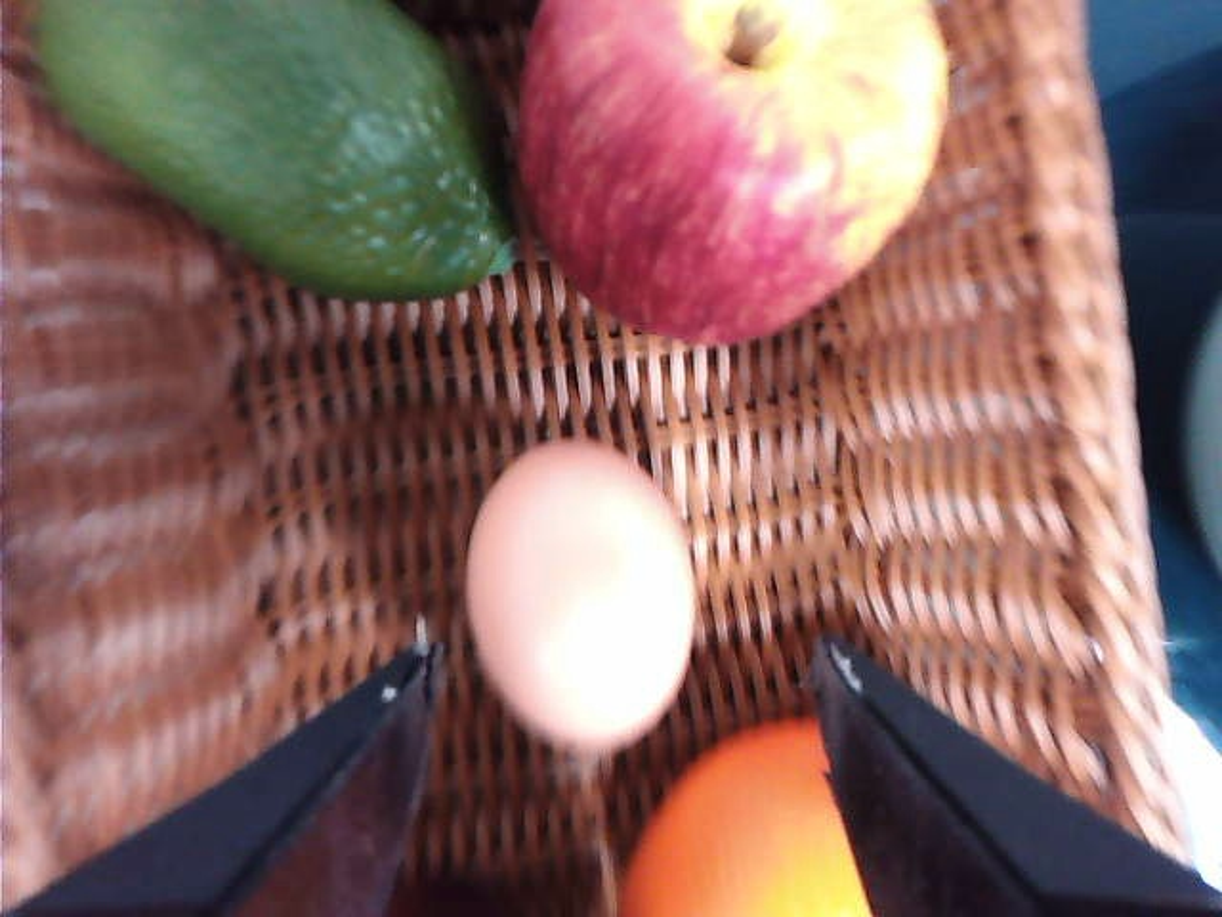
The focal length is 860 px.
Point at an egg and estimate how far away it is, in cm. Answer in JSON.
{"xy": [579, 562], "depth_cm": 15.5}
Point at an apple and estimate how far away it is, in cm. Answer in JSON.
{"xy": [722, 153], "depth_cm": 12.4}
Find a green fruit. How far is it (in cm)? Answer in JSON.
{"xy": [316, 128], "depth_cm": 13.4}
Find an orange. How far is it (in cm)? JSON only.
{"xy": [745, 841], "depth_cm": 15.0}
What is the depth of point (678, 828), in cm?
16.2
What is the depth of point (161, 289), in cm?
16.8
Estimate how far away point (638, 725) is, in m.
0.16
